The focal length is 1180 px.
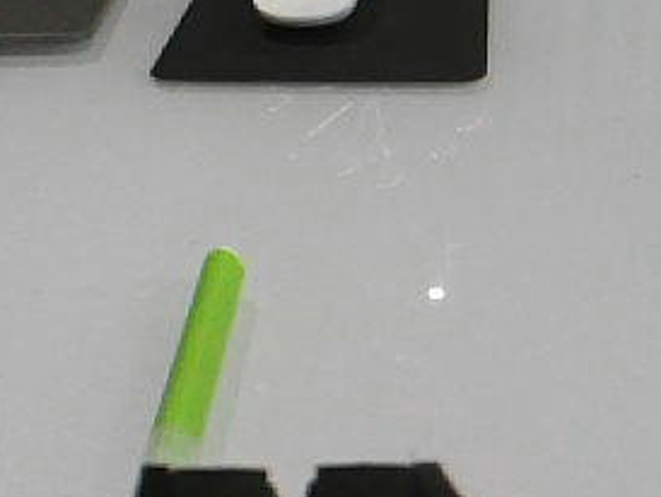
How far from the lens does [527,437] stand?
1.167 feet

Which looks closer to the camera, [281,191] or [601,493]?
[601,493]

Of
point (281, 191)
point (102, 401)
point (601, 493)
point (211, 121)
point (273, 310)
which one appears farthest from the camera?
point (211, 121)

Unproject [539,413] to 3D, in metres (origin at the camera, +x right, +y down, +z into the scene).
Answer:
(0.063, 0.050, 0.365)

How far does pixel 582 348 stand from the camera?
15.34 inches

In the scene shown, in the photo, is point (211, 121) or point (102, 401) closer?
point (102, 401)

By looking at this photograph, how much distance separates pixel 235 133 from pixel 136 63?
0.099m

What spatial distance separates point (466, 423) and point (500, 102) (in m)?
0.219

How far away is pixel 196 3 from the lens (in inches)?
25.90

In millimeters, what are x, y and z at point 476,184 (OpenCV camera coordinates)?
(59, -26, 481)

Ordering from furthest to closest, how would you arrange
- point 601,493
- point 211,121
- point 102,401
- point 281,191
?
point 211,121, point 281,191, point 102,401, point 601,493

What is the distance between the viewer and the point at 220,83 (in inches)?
22.53

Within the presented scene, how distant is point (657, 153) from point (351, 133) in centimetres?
12.8

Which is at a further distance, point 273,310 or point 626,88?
point 626,88

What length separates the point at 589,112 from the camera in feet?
1.737

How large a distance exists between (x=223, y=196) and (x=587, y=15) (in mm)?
245

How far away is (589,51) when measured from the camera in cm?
58.4

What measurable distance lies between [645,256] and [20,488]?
23.2cm

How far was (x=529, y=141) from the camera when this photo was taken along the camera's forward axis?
511 millimetres

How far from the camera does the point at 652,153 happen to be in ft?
1.628

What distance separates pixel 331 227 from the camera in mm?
458

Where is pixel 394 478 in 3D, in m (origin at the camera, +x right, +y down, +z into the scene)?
(0.006, 0.022, 0.113)

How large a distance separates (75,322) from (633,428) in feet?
0.619
